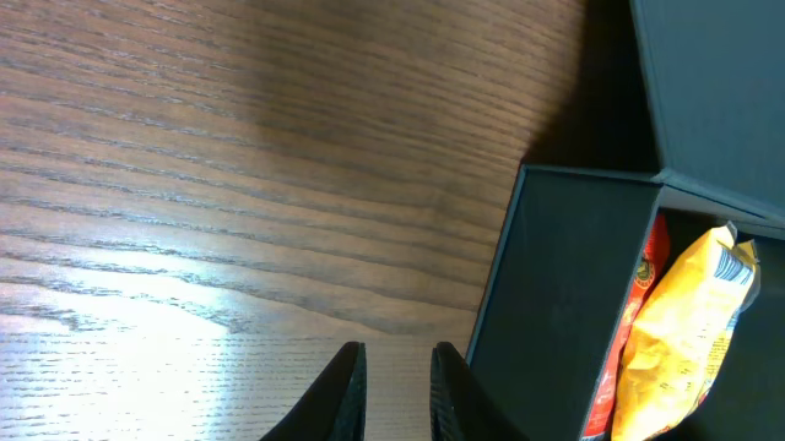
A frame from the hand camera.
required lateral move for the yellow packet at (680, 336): right
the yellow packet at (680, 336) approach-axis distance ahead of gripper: 11cm
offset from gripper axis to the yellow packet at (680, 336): 17cm to the right / 9cm down
